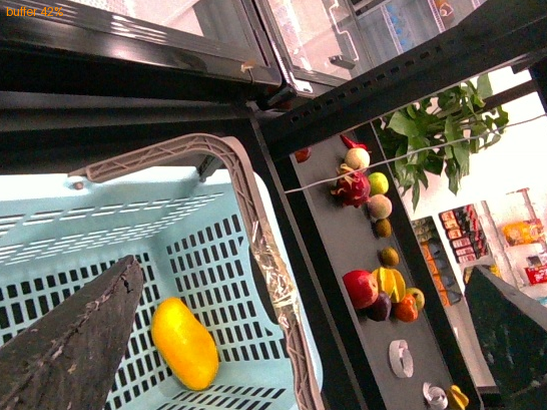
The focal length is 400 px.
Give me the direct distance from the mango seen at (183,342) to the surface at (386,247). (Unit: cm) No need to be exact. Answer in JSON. {"estimate_cm": 107}
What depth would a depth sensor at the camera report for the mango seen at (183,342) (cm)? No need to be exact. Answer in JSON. {"estimate_cm": 52}
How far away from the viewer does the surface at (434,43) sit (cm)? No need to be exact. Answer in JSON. {"estimate_cm": 62}
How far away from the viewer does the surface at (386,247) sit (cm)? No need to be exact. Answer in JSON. {"estimate_cm": 145}
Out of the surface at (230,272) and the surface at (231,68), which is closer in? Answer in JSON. {"estimate": "surface at (230,272)"}
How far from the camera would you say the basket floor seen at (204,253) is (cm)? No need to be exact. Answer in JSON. {"estimate_cm": 55}
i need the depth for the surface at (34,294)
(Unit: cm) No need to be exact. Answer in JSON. {"estimate_cm": 43}
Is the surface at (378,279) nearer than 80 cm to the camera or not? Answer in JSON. {"estimate": false}
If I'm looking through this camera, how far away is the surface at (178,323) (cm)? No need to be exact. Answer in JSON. {"estimate_cm": 52}
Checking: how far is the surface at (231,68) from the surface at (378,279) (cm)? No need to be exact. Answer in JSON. {"estimate_cm": 82}
